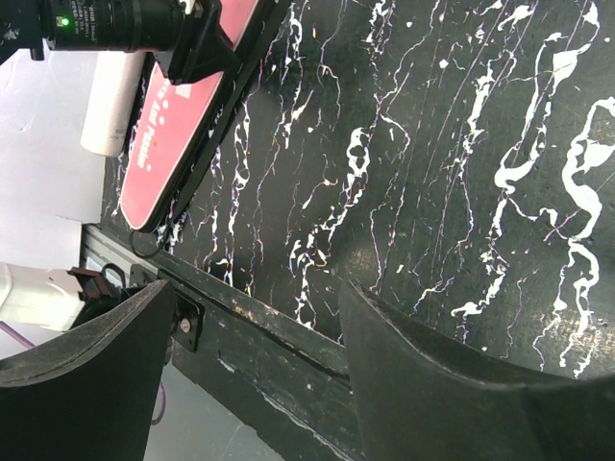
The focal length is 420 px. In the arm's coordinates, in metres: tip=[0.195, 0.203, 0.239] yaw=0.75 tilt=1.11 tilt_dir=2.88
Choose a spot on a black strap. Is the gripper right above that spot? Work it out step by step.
Black strap: at (198, 173)
Going straight down, the gripper lands at: (484, 262)
Offset right in the image: about -0.352 m
Offset up in the image: about 0.101 m
Image right, in the arm's axes = (cos(yaw), sin(yaw)) = (cos(0.75), sin(0.75)) = (0.732, 0.682)
Image up, in the arm's axes = (-sin(yaw), cos(yaw)) = (-0.682, 0.732)
Move = offset right * image right + offset up * image up = -0.352 * (0.732, 0.682) + 0.101 * (-0.682, 0.732) = (-0.327, -0.166) m
Target = tip + move = (0.195, 0.203) + (-0.327, -0.166) = (-0.132, 0.037) m
Length of the move = sqrt((-0.327)^2 + (-0.166)^2) = 0.367 m
Lined up (within 0.02 m)? 0.367 >= 0.02, so no
